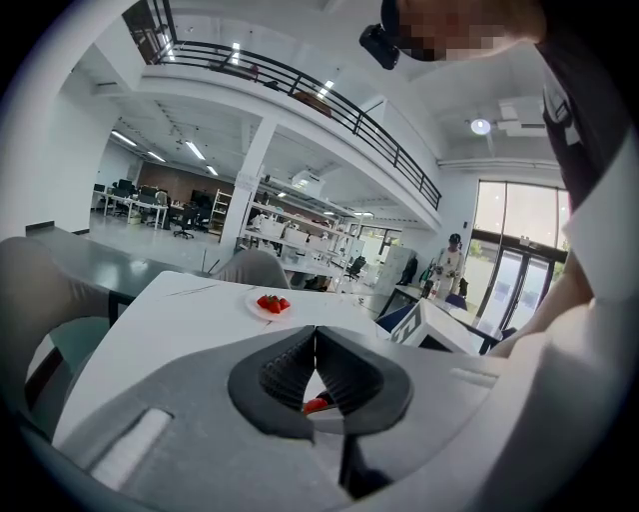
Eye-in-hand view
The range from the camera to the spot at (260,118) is 163.1cm.
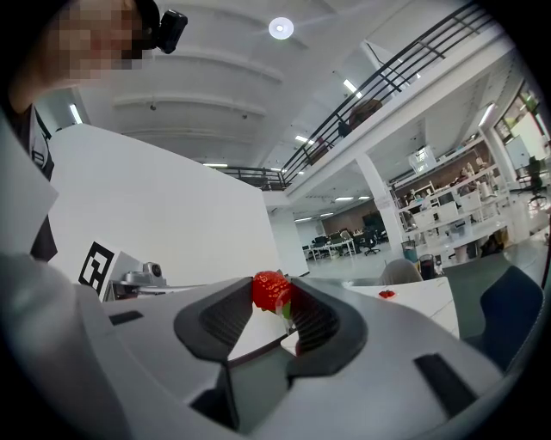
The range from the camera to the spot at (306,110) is 441.9cm.
